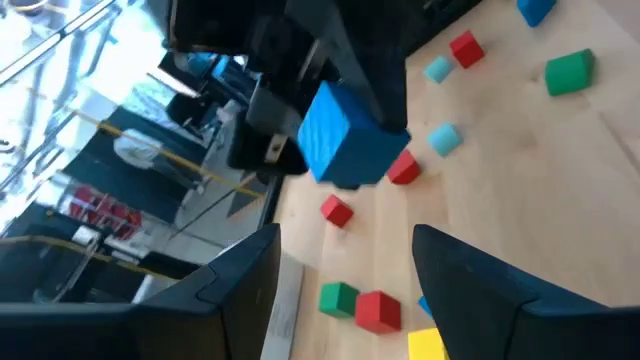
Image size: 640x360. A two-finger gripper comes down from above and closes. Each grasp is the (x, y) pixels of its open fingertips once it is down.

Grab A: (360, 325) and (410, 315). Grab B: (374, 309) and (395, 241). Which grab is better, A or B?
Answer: A

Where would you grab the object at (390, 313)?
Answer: [[371, 355], [395, 279]]

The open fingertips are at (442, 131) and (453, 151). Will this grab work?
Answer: Yes

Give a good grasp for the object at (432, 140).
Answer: [[426, 153], [466, 126]]

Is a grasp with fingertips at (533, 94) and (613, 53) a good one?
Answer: Yes

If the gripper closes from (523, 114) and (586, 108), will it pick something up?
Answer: No

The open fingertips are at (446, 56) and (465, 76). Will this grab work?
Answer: No

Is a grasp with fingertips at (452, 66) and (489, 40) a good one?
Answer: Yes

